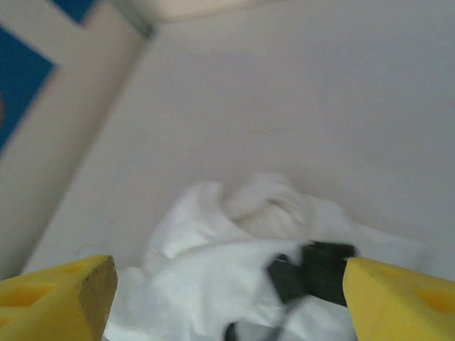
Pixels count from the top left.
To aim straight at the t-shirt located at (213, 284), how far up or down in the gripper's own frame should the gripper travel?
[A] down: 0.163 meters
[B] up: 0.163 meters
[A] down: 0.163 meters
Should the TCP slide left or right to align with the t-shirt located at (213, 284)?
[A] right
[B] left
[B] left
how far do I still have to push forward to be even with the t-shirt located at (213, 284)
[A] 0.136 meters
[B] 0.258 meters
[A] 0.136 meters
